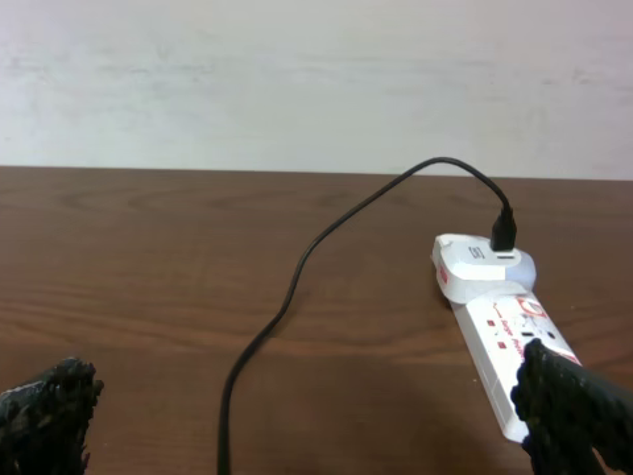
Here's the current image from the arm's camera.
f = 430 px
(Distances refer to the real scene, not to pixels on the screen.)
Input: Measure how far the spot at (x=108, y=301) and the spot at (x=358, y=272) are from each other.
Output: Approx. 0.229 m
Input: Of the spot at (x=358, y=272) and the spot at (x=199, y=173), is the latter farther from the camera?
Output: Yes
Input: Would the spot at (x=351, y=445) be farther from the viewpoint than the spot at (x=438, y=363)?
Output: No
